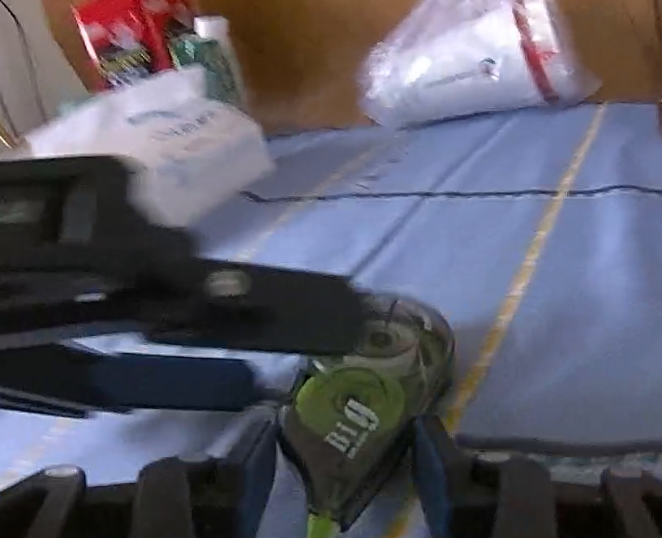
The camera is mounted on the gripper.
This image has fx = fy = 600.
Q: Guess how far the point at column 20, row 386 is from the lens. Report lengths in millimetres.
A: About 155 millimetres from the camera.
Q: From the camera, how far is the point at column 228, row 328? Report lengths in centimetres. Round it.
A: Somewhere near 11 centimetres.
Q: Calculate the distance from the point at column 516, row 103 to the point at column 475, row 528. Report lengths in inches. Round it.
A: roughly 14 inches
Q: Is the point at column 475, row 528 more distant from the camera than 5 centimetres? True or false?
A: true
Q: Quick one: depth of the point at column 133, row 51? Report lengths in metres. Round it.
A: About 0.50 metres from the camera.
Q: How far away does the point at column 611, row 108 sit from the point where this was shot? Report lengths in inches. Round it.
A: Approximately 15 inches.
